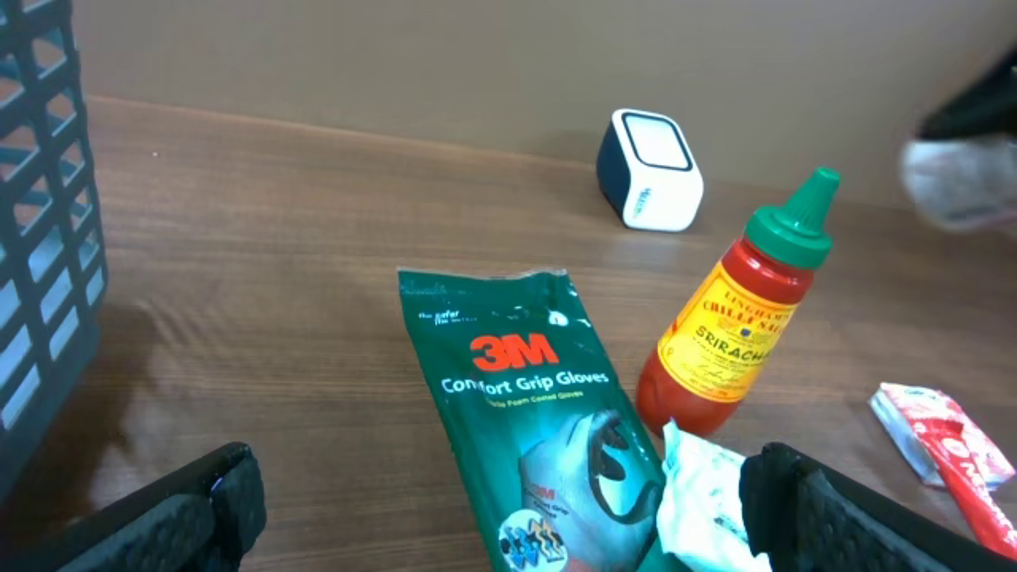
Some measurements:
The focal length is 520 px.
Q1. Suppose the fingers open to 0.9 in. Is the bottle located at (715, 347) narrow enough to slip between them?
A1. no

Q2. Relative to the bottle, is the green round lid up or down in the image?
A2. up

Q3. To place the bottle at the horizontal centre of the image, should we move it left or right?
A3. left

Q4. With the gripper camera fixed, should the green round lid be shifted right or left to centre it horizontally?
A4. left

